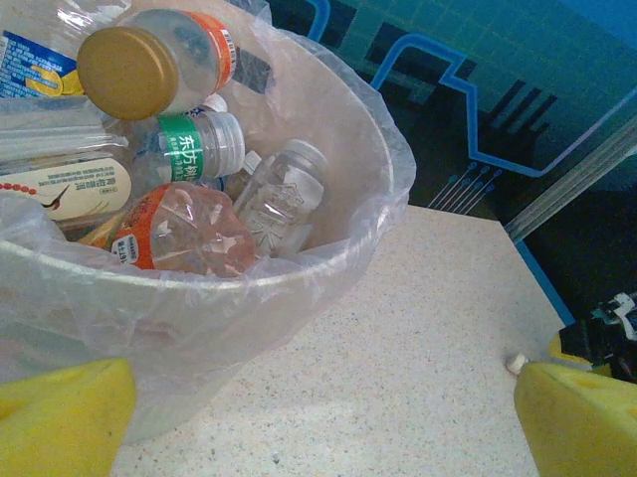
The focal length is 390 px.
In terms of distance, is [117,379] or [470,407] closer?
[117,379]

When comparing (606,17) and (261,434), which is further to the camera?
(606,17)

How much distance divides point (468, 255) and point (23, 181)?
0.744 meters

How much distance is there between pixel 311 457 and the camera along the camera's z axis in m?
0.403

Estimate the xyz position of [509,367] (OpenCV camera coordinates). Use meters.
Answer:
(0.302, 0.205, 0.609)

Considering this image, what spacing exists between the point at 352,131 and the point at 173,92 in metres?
0.136

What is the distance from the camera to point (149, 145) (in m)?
0.210

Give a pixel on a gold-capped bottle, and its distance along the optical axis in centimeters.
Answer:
(130, 70), 17.0 centimeters

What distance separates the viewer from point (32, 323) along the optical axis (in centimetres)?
12.8

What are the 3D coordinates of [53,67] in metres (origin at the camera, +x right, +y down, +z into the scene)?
(-0.148, -0.095, 0.214)

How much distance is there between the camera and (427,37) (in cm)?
52.2

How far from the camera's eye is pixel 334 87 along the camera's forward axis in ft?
0.963

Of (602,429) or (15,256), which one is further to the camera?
(15,256)

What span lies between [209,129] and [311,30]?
32.4 centimetres

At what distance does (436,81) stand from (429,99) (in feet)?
0.100

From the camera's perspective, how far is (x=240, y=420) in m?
0.396

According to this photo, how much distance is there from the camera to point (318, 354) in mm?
485

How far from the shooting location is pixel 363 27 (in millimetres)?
494
